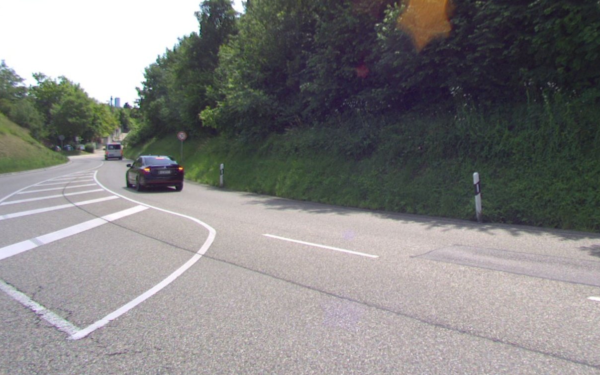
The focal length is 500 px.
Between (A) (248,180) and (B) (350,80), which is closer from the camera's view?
(B) (350,80)

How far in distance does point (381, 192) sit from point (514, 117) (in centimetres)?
430

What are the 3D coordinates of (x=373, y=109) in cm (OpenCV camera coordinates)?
(271, -276, 1784)

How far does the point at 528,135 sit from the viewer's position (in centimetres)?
1182

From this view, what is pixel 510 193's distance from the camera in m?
11.4

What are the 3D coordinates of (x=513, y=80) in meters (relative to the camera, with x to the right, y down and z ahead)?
(5.94, -2.88, 13.12)

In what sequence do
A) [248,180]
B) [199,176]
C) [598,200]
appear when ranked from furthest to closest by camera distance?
[199,176], [248,180], [598,200]

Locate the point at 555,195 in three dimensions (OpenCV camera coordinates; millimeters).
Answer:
(5616, 177, 10455)

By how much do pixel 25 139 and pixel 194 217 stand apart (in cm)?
5572

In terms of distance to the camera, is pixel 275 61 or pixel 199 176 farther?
pixel 199 176

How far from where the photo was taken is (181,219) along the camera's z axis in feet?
44.2

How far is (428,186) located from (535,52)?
4.37 metres

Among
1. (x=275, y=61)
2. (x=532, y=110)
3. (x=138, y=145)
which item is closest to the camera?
(x=532, y=110)

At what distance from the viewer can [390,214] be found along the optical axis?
13.6 metres

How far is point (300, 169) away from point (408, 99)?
4.94m

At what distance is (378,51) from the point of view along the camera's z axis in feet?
54.9

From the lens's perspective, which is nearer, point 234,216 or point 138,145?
point 234,216

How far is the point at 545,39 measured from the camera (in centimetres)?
1170

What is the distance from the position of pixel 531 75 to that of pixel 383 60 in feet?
16.6

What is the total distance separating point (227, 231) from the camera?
1111cm

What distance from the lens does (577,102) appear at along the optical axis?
1192 centimetres

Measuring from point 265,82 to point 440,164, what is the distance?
1316 cm

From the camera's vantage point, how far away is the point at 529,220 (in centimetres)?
1057
